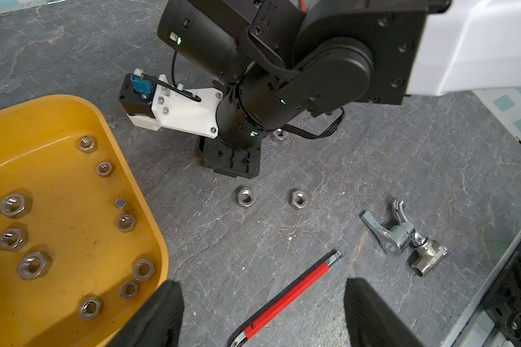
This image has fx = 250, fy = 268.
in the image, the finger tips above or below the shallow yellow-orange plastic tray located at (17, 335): Above.
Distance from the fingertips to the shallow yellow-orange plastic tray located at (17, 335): 30.3 cm.
